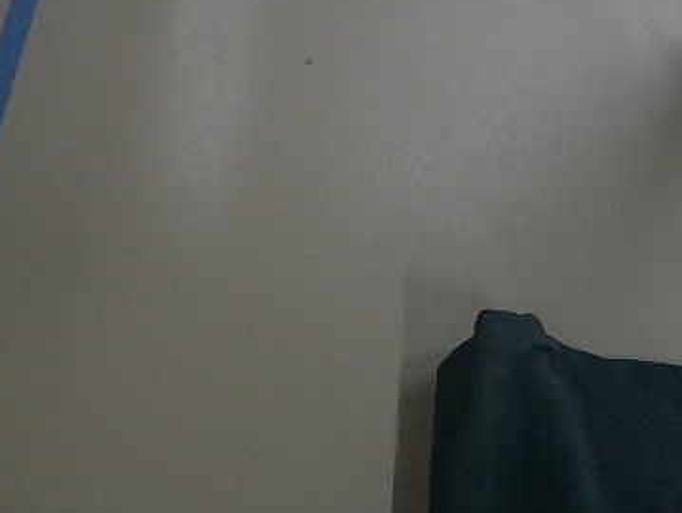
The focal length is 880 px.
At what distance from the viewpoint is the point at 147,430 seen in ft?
1.080

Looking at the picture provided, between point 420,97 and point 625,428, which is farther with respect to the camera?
point 420,97

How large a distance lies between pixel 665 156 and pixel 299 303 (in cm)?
22.0

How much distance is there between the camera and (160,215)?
1.172 ft

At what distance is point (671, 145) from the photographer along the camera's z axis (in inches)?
18.05

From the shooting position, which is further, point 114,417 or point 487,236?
point 487,236

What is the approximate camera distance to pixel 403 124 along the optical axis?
1.342 ft

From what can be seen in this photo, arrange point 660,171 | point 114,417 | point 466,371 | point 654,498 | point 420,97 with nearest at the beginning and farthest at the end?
point 114,417 → point 466,371 → point 654,498 → point 420,97 → point 660,171

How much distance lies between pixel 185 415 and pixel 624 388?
0.197 metres

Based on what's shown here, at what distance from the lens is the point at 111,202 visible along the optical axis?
35.3cm

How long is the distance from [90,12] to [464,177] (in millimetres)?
179

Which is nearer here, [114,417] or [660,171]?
[114,417]

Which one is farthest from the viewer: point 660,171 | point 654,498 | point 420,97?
point 660,171

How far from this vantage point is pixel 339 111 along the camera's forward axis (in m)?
0.400

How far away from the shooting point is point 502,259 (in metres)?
0.403

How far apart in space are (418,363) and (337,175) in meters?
0.089

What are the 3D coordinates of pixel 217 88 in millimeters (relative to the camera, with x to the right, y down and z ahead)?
(-53, -73, 385)

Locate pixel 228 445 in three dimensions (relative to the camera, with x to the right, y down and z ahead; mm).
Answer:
(-41, 70, 337)

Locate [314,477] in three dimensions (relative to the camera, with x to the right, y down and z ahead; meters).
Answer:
(-0.010, 0.085, 0.344)

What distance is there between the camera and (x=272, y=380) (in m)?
0.350

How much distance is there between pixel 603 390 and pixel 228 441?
169mm

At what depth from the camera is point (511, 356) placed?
36.1 cm
